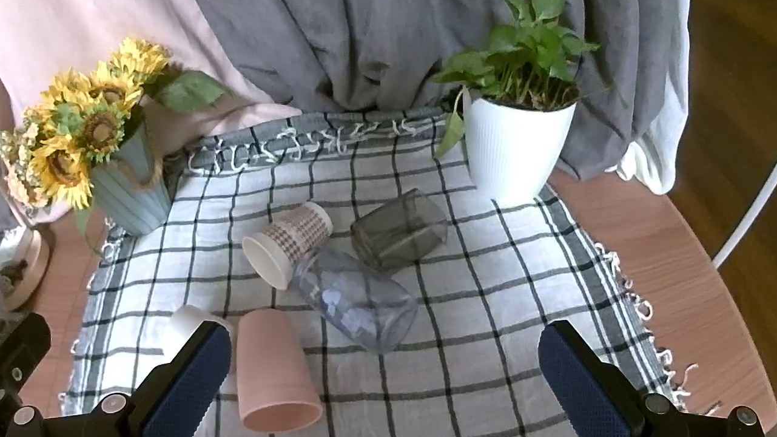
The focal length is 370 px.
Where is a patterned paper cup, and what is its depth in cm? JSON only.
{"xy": [272, 249], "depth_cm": 38.2}
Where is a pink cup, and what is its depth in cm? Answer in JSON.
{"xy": [275, 389], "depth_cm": 27.3}
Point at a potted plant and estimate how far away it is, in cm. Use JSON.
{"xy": [518, 93], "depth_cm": 41.9}
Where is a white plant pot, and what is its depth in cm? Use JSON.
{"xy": [511, 145], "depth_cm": 40.1}
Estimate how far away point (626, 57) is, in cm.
35.0
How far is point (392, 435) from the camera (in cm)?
29.9
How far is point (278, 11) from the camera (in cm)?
41.6
